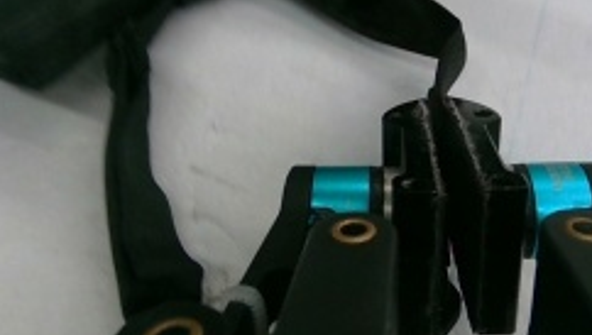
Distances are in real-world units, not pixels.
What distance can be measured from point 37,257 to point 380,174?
0.232 feet

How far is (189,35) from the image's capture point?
13.5cm

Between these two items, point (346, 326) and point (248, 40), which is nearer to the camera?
point (346, 326)

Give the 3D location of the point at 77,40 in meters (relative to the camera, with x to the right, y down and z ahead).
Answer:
(-0.047, -0.028, 0.122)

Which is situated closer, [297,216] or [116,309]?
[297,216]

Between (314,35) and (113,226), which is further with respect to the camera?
(314,35)

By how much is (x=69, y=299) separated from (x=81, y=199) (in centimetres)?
2.0

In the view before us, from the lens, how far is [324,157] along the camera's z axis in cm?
11.8

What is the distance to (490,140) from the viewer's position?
7.9cm

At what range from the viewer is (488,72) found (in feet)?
0.427

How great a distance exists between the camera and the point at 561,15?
0.138 meters

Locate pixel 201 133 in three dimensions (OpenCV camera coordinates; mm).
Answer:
(-20, -8, 123)

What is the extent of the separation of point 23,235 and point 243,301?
68 mm

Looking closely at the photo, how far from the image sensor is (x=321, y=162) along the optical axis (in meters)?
0.118

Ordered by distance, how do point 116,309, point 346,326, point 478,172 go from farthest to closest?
point 116,309 → point 478,172 → point 346,326

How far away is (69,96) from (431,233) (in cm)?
9.1

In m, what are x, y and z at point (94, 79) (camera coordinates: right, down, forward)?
(-0.046, -0.021, 0.129)

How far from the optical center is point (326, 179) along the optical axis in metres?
0.081

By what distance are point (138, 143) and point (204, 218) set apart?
0.073ft

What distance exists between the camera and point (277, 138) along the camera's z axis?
122 mm

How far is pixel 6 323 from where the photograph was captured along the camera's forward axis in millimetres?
107

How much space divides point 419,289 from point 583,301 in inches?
1.02

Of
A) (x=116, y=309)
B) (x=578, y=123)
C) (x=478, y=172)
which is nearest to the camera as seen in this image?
(x=478, y=172)
